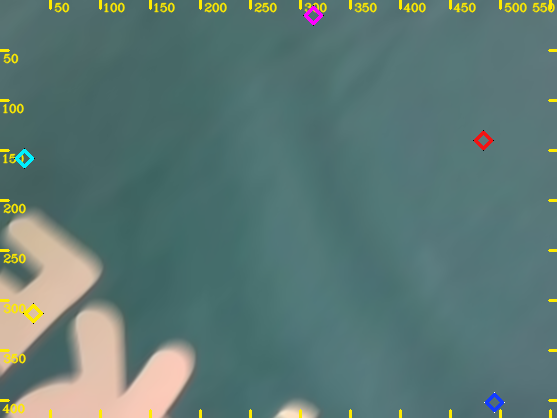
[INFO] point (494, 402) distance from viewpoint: 28 centimetres.
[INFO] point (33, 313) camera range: 29 centimetres.
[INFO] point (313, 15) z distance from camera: 37 centimetres.
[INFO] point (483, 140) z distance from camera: 34 centimetres.
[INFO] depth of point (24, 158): 32 centimetres.
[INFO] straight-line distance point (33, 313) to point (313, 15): 15 centimetres.
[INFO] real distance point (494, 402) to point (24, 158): 15 centimetres.
